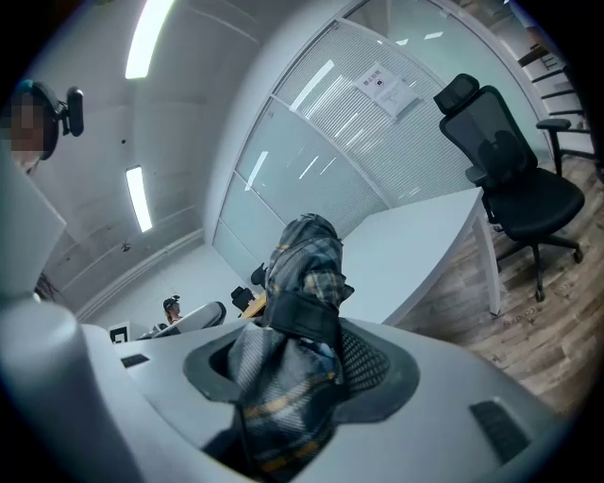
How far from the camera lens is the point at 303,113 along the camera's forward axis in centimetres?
106.4

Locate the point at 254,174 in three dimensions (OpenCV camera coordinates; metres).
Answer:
(-0.601, -0.851, 1.632)

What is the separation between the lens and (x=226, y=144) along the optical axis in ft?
5.12

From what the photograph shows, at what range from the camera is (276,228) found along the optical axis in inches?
74.58

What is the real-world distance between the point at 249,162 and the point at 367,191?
141.0cm

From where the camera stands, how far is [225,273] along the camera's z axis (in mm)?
2884

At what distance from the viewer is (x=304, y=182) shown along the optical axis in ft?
4.64

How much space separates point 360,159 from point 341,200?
414 mm

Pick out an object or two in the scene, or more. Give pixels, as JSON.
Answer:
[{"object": "umbrella", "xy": [303, 254]}]

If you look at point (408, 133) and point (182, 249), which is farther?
point (182, 249)

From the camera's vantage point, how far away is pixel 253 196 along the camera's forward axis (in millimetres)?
1804

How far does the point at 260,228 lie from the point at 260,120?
4.543 feet

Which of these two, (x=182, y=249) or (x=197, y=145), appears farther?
(x=182, y=249)

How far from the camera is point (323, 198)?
1412mm

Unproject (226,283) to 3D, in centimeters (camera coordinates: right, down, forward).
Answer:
(-162.8, 87.3, 280.7)

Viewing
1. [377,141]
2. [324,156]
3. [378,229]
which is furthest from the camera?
[324,156]

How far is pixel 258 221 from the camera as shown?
77.58 inches

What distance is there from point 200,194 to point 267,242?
1.64 metres
